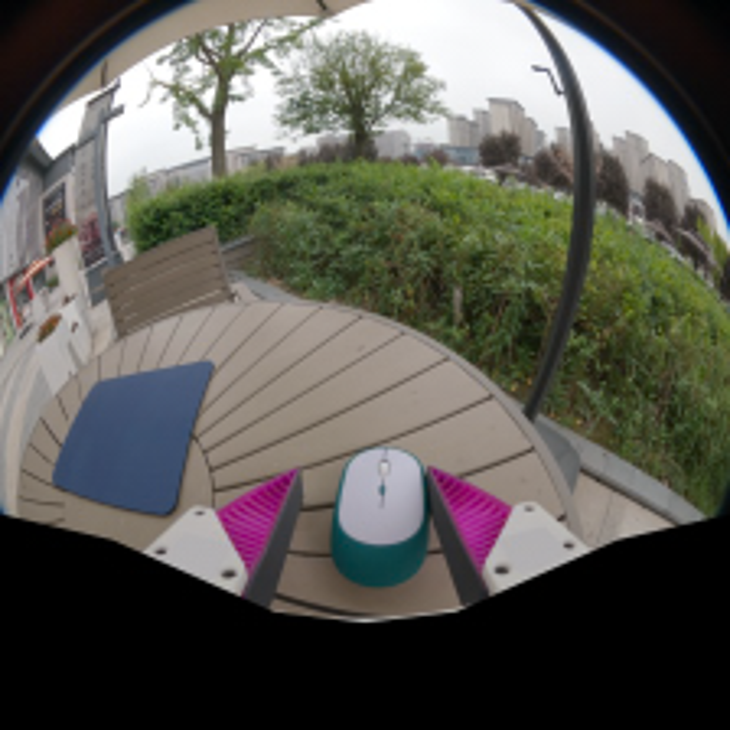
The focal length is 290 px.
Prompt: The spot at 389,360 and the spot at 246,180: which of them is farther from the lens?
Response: the spot at 246,180

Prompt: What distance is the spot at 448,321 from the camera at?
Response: 150.5 centimeters

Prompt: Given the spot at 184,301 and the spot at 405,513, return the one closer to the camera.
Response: the spot at 405,513

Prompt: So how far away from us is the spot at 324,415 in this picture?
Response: 25.4 centimeters

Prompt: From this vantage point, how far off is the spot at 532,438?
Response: 21.3 centimeters

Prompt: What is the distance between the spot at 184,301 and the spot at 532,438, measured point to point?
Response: 100.3 centimeters

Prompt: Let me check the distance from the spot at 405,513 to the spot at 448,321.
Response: 147.5 centimeters

